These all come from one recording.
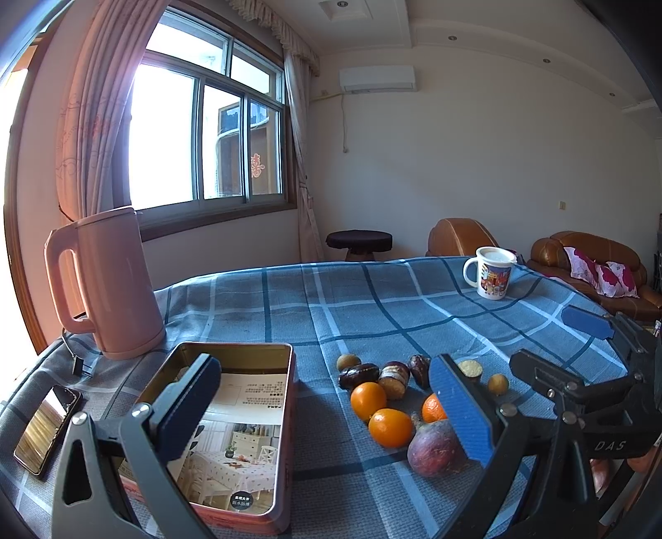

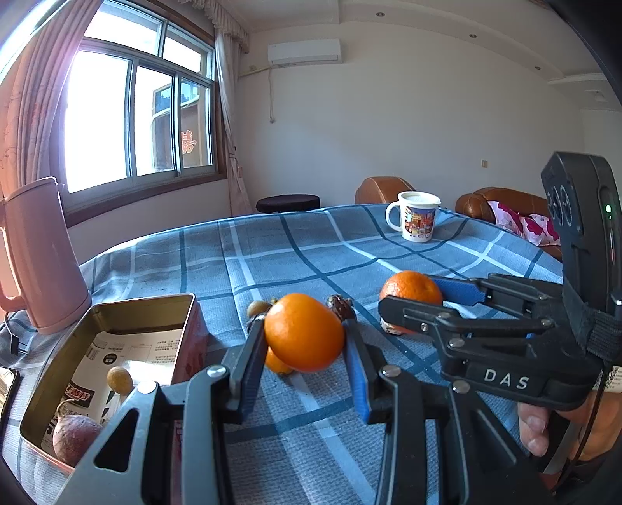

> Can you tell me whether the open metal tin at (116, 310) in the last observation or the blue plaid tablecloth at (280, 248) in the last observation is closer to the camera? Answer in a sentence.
In the comparison between the open metal tin at (116, 310) in the last observation and the blue plaid tablecloth at (280, 248) in the last observation, the closer to the camera is the open metal tin.
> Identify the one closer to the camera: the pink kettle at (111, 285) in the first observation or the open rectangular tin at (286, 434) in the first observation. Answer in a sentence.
Of the pink kettle at (111, 285) in the first observation and the open rectangular tin at (286, 434) in the first observation, the camera is closer to the open rectangular tin.
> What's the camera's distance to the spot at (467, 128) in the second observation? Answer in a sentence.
The z-distance from the camera to the spot at (467, 128) in the second observation is 1.90 metres.
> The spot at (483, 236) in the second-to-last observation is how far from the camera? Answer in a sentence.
The camera is separated from the spot at (483, 236) in the second-to-last observation by 1.27 metres.
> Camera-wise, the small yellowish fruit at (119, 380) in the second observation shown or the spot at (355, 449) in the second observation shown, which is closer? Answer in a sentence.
In the comparison between the small yellowish fruit at (119, 380) in the second observation shown and the spot at (355, 449) in the second observation shown, the closer to the camera is the spot at (355, 449) in the second observation shown.
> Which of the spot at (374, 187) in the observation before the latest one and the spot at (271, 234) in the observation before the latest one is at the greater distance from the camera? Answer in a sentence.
Between the spot at (374, 187) in the observation before the latest one and the spot at (271, 234) in the observation before the latest one, the object deeper in the scene is the spot at (374, 187) in the observation before the latest one.
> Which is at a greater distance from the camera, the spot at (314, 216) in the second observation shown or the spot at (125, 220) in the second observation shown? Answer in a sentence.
Looking at the spot at (314, 216) in the second observation shown and the spot at (125, 220) in the second observation shown, the one further back is the spot at (125, 220) in the second observation shown.
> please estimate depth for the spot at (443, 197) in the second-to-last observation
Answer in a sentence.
By my estimate, the spot at (443, 197) in the second-to-last observation is 2.21 metres from the camera.
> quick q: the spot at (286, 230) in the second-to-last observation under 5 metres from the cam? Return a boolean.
True
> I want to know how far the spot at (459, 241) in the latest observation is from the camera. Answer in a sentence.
Along the camera's viewing axis, the spot at (459, 241) in the latest observation is 0.43 metres out.
